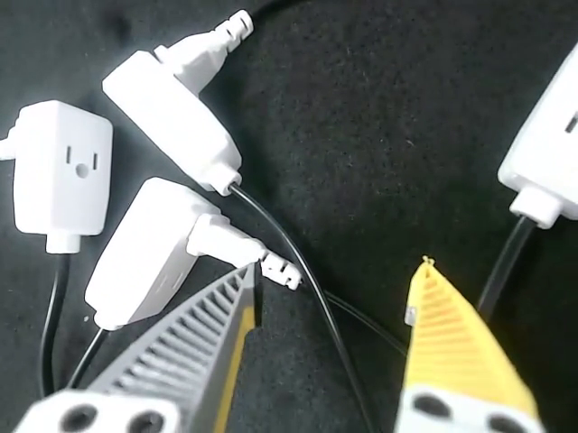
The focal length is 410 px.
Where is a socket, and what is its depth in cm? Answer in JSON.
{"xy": [62, 166], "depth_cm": 15.2}
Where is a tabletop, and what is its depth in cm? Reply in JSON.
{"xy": [379, 108], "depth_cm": 14.4}
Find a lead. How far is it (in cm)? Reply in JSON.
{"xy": [321, 293], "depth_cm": 13.2}
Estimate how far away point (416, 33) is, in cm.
14.4
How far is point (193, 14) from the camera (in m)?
0.171
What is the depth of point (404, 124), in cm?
14.1
